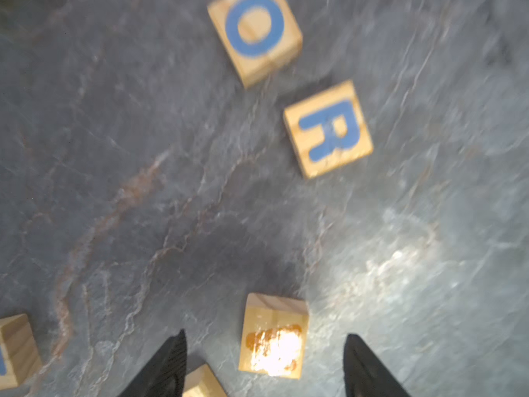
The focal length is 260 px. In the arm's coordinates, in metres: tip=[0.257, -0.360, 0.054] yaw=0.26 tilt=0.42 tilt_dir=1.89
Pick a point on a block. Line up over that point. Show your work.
Block: pixel (253, 17)
Where the gripper would land: (258, 319)
Offset right in the picture ≈ -0.001 m
Offset up in the picture ≈ 0.122 m
Picture right, in the arm's axes = (cos(yaw), sin(yaw)) = (cos(0.26), sin(0.26)) = (0.966, 0.257)
Picture up, in the arm's axes = (-sin(yaw), cos(yaw)) = (-0.257, 0.966)
Move = offset right × picture right + offset up × picture up = -0.001 × (0.966, 0.257) + 0.122 × (-0.257, 0.966) = (-0.032, 0.118) m
New position = tip + move = (0.257, -0.360) + (-0.032, 0.118) = (0.225, -0.242) m
Distance to move = √((-0.032)² + 0.118²) = 0.122 m
Lined up to begin with (within 0.02 m)? 0.122 ≥ 0.02, so no
